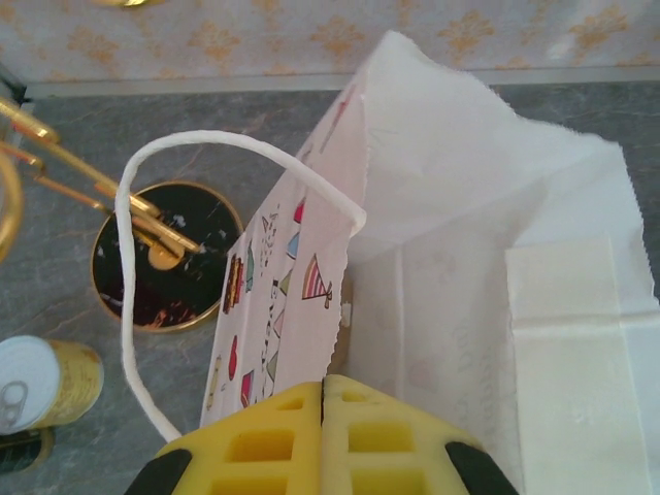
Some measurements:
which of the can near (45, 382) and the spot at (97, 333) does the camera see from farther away the spot at (97, 333)
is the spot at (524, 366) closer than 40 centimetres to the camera yep
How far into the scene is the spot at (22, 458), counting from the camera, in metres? 0.335 metres
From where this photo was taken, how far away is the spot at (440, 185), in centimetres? 19.8 centimetres
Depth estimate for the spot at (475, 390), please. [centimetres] 20.3 centimetres
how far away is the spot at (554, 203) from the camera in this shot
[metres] 0.183 metres
